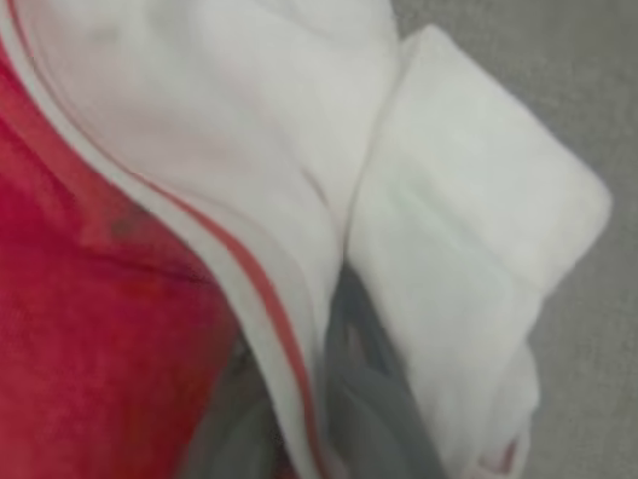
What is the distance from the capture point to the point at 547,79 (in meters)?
0.184

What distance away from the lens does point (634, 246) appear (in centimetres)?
17.8

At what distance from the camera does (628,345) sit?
17.2 centimetres

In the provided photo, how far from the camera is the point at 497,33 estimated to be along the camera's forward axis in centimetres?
18.5

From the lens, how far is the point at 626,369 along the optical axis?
0.560 ft

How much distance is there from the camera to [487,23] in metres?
0.185

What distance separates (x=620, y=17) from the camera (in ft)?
0.642

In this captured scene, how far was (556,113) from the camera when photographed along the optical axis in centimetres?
18.2
